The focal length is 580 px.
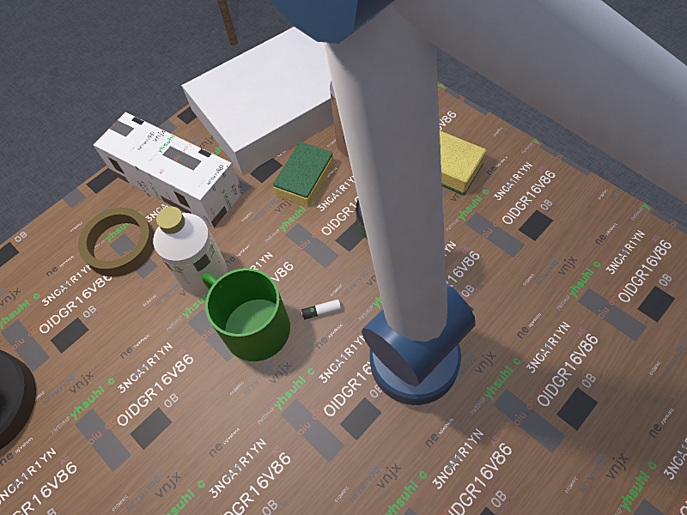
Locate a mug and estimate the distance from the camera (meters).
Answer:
(247, 312), 0.756 meters

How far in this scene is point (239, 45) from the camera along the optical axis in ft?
6.942

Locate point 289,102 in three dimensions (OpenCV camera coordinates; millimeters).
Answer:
(-80, -231, 861)

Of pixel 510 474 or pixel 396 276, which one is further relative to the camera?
pixel 510 474

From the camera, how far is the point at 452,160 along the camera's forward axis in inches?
32.08

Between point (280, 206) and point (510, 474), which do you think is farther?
point (280, 206)

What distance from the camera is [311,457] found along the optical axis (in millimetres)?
666

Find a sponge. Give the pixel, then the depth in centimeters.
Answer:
(304, 173), 82.7 centimeters

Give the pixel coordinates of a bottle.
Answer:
[187, 249]

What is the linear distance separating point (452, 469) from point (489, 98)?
151.9cm

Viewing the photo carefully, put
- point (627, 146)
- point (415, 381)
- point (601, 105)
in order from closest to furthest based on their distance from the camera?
1. point (601, 105)
2. point (627, 146)
3. point (415, 381)

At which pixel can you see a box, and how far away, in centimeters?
(170, 168), 79.3 centimeters

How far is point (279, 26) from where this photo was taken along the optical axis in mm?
2151

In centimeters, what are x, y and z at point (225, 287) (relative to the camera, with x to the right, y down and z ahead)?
(-14.4, 3.7, 70.6)

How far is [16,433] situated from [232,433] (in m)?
0.261

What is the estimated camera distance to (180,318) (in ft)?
2.499

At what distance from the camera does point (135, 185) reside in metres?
0.870

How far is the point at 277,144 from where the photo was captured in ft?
2.840

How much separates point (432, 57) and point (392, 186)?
92 mm

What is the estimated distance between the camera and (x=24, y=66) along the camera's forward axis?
213.7 centimetres

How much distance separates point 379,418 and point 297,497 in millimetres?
127
